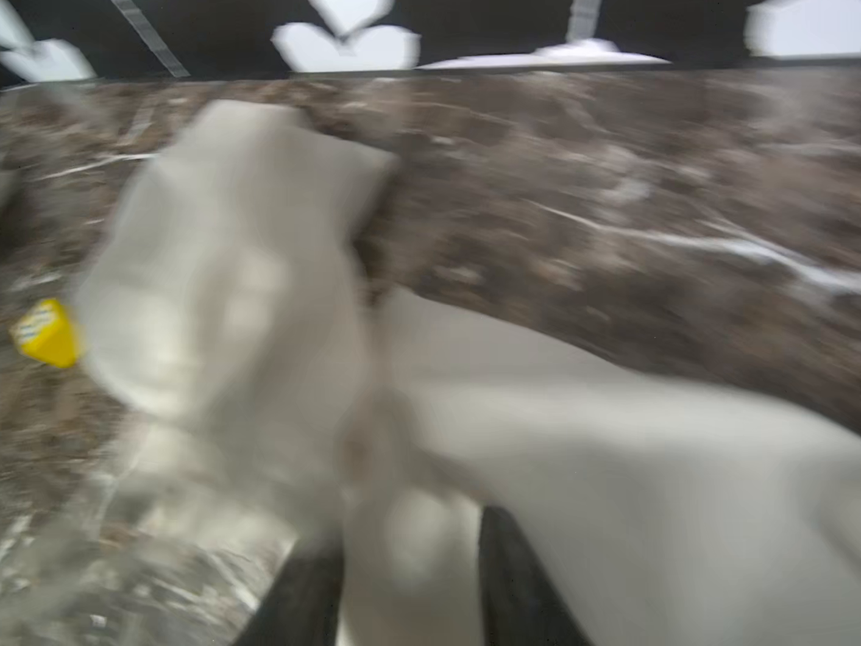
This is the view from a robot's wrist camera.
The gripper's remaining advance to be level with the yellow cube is 6.6 inches.
